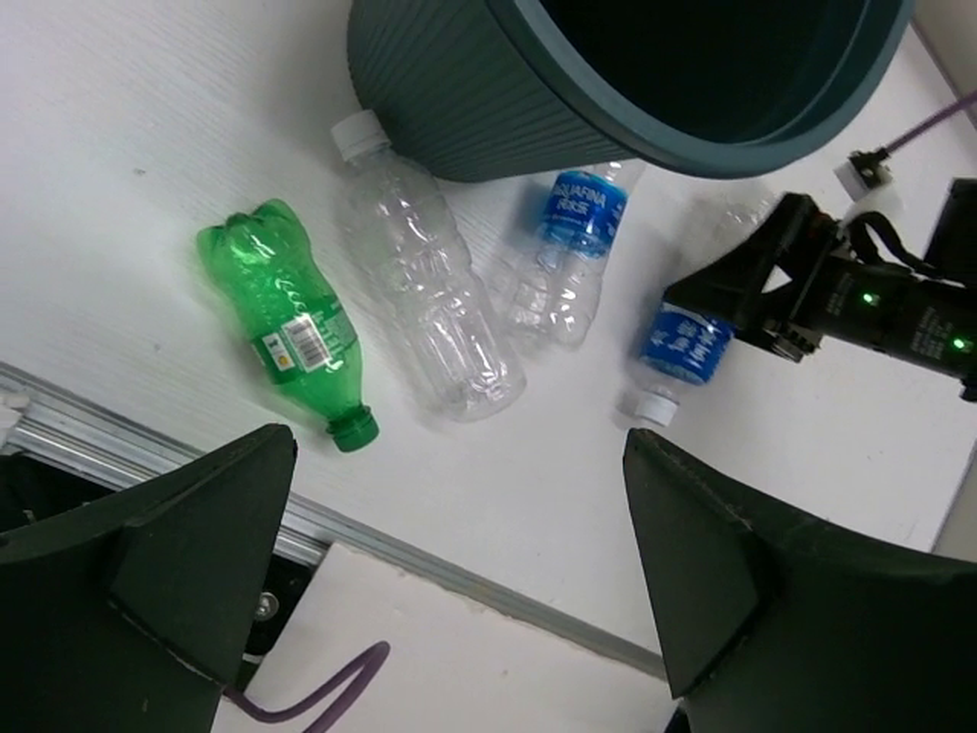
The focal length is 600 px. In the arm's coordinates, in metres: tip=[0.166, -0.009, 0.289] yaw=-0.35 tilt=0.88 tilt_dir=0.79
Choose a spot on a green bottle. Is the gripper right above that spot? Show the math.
Green bottle: at (255, 255)
Spot straight below the gripper: (298, 362)
Error right in the image ≈ -0.021 m
Error up in the image ≈ 0.061 m
Image right, in the arm's axes = (cos(yaw), sin(yaw)) = (cos(-0.35), sin(-0.35)) = (0.939, -0.343)
Image up, in the arm's axes = (-sin(yaw), cos(yaw)) = (0.343, 0.939)
Move = error right * image right + error up * image up = -0.021 * (0.939, -0.343) + 0.061 * (0.343, 0.939) = (0.001, 0.064) m
Goal = tip + move = (0.166, -0.009) + (0.001, 0.064) = (0.167, 0.055) m
Length of the move = sqrt(0.001^2 + 0.064^2) = 0.064 m
Lined up (within 0.02 m)? 0.064 >= 0.02, so no
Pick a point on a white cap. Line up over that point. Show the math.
White cap: at (357, 136)
Spot straight below the gripper: (298, 362)
Error right in the image ≈ 0.044 m
Error up in the image ≈ 0.137 m
Image right, in the arm's axes = (cos(yaw), sin(yaw)) = (cos(-0.35), sin(-0.35)) = (0.939, -0.343)
Image up, in the arm's axes = (-sin(yaw), cos(yaw)) = (0.343, 0.939)
Move = error right * image right + error up * image up = 0.044 * (0.939, -0.343) + 0.137 * (0.343, 0.939) = (0.088, 0.114) m
Goal = tip + move = (0.166, -0.009) + (0.088, 0.114) = (0.254, 0.105) m
Length of the move = sqrt(0.088^2 + 0.114^2) = 0.144 m
Lined up to begin with (within 0.02 m)? 0.144 >= 0.02, so no
